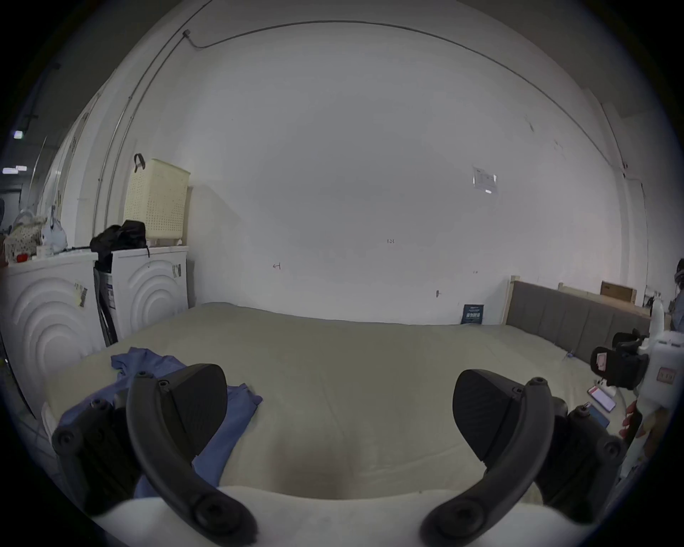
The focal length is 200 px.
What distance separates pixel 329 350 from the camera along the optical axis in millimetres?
739

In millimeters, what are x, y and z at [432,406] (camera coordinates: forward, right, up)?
(433, 242, -354)

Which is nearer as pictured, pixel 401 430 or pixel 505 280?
pixel 401 430

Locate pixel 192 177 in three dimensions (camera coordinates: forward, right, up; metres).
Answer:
(1.059, -1.058, 0.684)

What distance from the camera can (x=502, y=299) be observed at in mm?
1159

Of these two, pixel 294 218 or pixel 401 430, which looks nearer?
pixel 401 430

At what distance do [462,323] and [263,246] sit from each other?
1362 mm

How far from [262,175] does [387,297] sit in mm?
1050

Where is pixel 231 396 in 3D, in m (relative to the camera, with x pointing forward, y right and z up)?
(0.393, -0.274, -0.302)

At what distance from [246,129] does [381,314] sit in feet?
4.900

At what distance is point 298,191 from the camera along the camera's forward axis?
1081mm

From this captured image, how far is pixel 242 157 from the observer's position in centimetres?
104.9

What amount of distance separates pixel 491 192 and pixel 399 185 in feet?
2.281

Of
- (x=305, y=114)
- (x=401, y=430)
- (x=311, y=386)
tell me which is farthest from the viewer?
(x=305, y=114)

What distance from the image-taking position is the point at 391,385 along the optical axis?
0.537 m

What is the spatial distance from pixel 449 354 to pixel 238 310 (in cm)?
109.6

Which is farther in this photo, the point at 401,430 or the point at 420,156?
the point at 420,156

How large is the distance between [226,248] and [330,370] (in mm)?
979

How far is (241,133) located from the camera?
1.024m

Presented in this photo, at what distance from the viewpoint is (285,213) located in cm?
109.8

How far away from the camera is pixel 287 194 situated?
108.4 cm

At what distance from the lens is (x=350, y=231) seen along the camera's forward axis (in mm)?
1112

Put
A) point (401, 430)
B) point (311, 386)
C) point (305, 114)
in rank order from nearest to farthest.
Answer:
point (401, 430) → point (311, 386) → point (305, 114)
